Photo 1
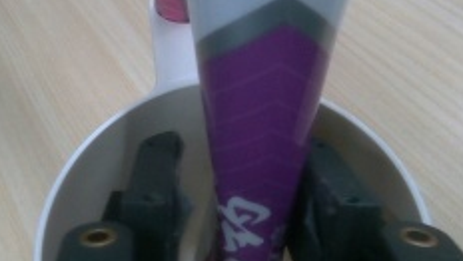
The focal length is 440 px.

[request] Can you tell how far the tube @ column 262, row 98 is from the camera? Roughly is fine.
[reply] The depth is 2 inches.
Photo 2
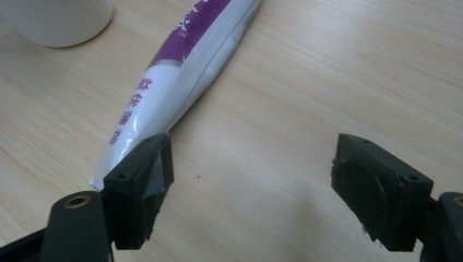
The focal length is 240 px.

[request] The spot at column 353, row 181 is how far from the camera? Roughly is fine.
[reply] About 3 inches.
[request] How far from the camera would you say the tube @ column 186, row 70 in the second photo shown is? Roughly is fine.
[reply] It's about 5 inches away.
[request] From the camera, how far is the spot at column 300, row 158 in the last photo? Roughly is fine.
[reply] 5 inches or so.
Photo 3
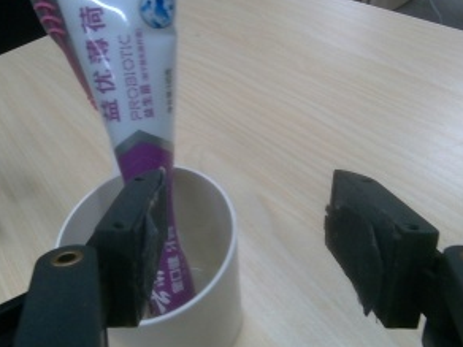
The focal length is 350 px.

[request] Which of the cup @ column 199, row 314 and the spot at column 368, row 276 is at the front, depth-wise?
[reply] The spot at column 368, row 276 is in front.
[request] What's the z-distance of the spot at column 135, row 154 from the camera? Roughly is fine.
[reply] Roughly 5 inches from the viewpoint.
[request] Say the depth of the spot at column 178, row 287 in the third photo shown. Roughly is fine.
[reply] Depth: 6 inches.
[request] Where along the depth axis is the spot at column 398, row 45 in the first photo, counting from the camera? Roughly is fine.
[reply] I'd estimate 10 inches.
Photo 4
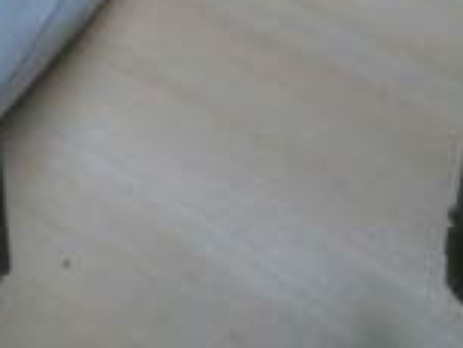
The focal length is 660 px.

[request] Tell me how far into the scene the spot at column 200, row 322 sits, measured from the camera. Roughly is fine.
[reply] Approximately 5 inches.
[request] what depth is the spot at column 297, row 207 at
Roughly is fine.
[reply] 5 inches.
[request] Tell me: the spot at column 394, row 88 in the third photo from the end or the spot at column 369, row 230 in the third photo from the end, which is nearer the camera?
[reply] The spot at column 369, row 230 in the third photo from the end, it seems.
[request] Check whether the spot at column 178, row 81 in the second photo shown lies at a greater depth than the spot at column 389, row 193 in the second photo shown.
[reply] Yes.
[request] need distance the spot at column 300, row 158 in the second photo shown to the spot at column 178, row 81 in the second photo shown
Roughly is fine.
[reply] About 3 inches, straight-line.
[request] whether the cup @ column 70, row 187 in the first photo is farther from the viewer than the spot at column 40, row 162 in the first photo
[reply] No.
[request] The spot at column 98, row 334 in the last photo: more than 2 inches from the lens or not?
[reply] Yes.
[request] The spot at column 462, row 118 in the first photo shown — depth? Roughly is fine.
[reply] I'd say 9 inches.
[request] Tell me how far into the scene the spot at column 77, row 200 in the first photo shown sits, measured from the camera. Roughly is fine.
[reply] The spot at column 77, row 200 in the first photo shown sits about 3 inches away.
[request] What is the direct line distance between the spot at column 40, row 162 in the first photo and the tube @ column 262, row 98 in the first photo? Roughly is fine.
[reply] They're about 7 inches apart.
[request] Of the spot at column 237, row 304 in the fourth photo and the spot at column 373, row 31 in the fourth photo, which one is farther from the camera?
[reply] The farther one is the spot at column 373, row 31 in the fourth photo.
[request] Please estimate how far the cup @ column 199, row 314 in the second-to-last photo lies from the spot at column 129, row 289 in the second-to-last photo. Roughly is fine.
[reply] Approximately 3 inches.
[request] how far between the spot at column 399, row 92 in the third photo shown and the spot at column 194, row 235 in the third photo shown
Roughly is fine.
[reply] I get 10 inches.
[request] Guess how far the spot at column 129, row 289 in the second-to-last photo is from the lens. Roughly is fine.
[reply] Roughly 3 inches.
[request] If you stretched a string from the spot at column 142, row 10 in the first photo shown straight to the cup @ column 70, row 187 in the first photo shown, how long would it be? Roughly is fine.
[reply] It's about 8 inches.
